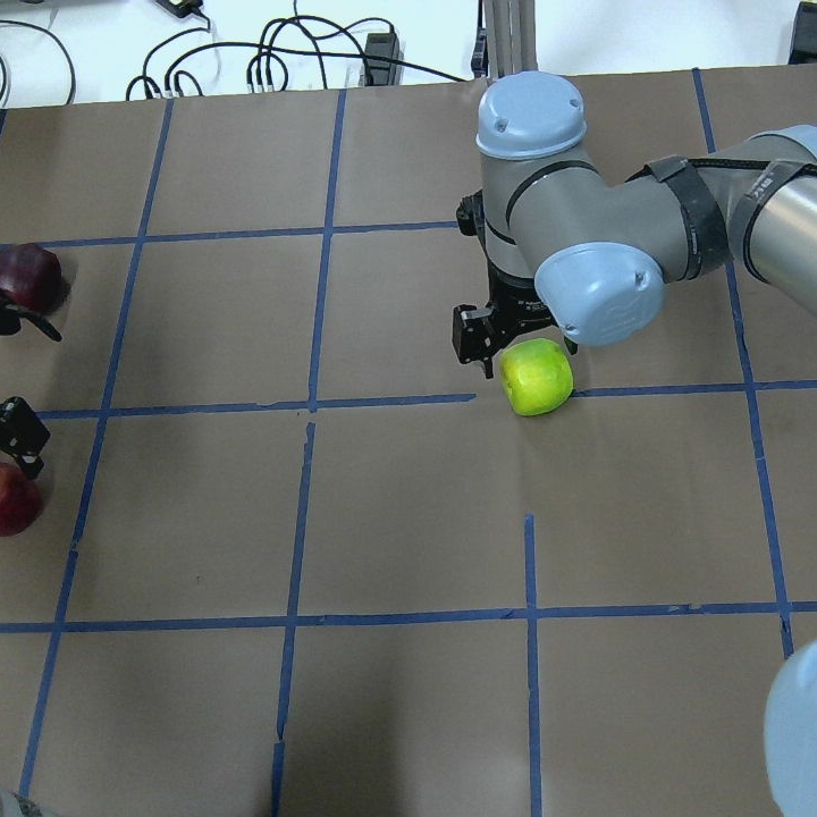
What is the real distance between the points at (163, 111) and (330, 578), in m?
0.712
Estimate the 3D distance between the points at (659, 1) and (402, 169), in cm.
53.1
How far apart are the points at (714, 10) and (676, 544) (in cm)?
87.2
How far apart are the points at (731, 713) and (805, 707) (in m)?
0.552
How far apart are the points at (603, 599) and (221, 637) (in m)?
0.384
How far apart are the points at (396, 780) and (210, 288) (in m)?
0.603
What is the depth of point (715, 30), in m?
1.210
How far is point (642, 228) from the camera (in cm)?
51.4
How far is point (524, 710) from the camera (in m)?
0.747
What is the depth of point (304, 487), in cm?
85.9
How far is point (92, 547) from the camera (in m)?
0.835
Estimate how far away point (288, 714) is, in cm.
76.0
